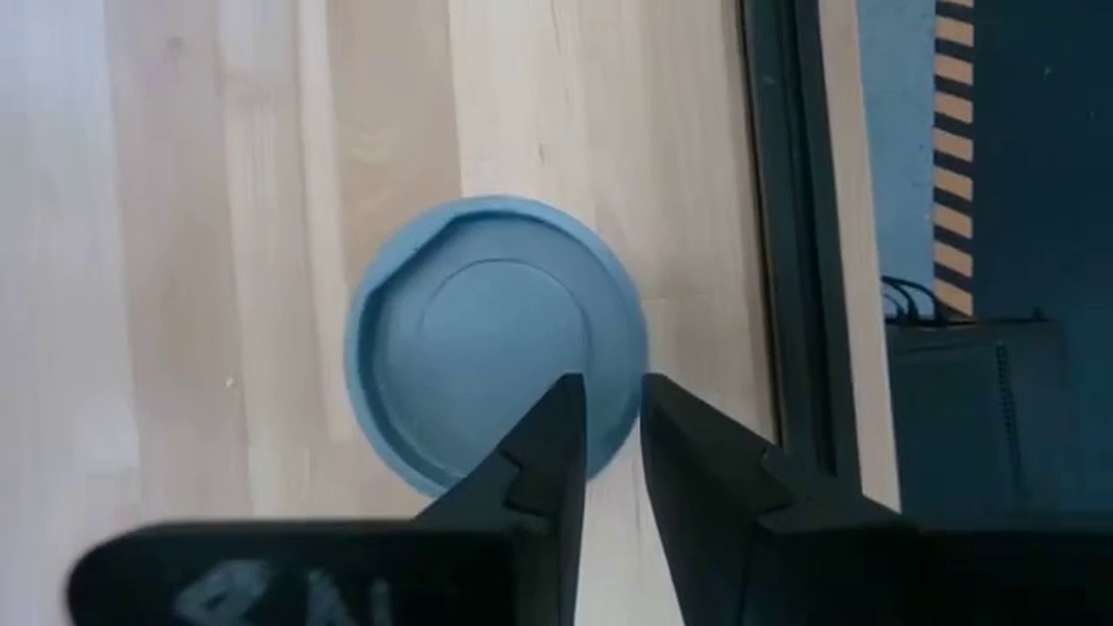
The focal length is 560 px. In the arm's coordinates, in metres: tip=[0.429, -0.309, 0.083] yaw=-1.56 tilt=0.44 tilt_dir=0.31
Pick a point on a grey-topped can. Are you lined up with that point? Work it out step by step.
Grey-topped can: pixel (496, 339)
Spot straight below the gripper: (612, 398)
Gap right in the image ~ -0.025 m
Gap up in the image ~ 0.012 m
Image right, in the arm's axes = (cos(yaw), sin(yaw)) = (cos(-1.56), sin(-1.56)) = (0.011, -1.000)
Image up, in the arm's axes = (-sin(yaw), cos(yaw)) = (1.000, 0.011)
Move = gap right * image right + gap up * image up = -0.025 * (0.011, -1.000) + 0.012 * (1.000, 0.011) = (0.012, 0.025) m
Target = tip + move = (0.429, -0.309) + (0.012, 0.025) = (0.441, -0.284) m
Length of the move = sqrt(0.012**2 + 0.025**2) = 0.028 m
Lined up (within 0.02 m)? 0.028 >= 0.02, so no
